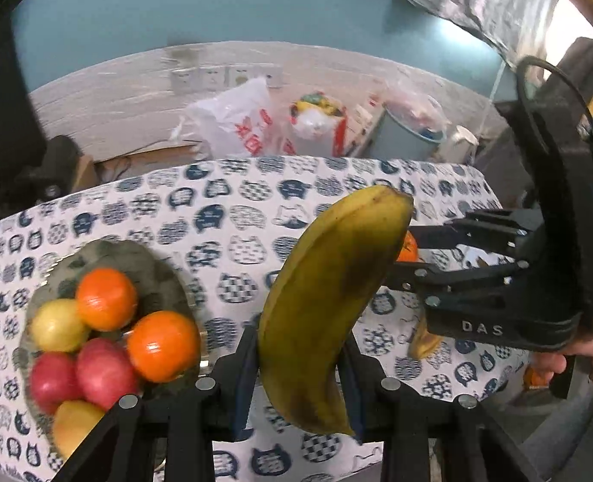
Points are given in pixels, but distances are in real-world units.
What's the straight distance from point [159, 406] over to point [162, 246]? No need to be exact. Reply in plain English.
roughly 252 mm
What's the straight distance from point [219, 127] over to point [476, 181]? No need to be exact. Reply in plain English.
roughly 642 mm
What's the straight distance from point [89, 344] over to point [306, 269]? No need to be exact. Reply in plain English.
roughly 213 mm
